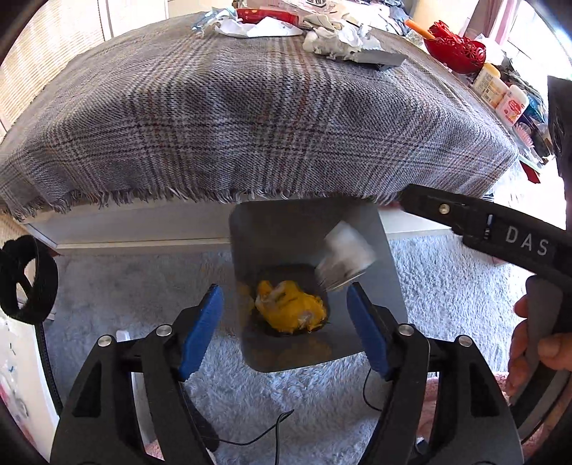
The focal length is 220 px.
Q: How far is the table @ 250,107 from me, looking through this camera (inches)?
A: In camera coordinates, the table @ 250,107 has a depth of 6.0 in.
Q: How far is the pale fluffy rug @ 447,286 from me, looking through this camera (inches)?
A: In camera coordinates, the pale fluffy rug @ 447,286 has a depth of 19.5 in.
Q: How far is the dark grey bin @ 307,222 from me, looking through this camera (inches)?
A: In camera coordinates, the dark grey bin @ 307,222 has a depth of 10.3 in.
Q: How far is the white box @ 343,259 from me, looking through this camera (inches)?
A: In camera coordinates, the white box @ 343,259 has a depth of 9.7 in.
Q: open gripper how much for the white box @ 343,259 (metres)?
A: Width-wise, the white box @ 343,259 comes in at 0.054 m.
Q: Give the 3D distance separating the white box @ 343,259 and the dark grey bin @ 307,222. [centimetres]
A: The vector from the white box @ 343,259 to the dark grey bin @ 307,222 has a length of 6.1 cm.
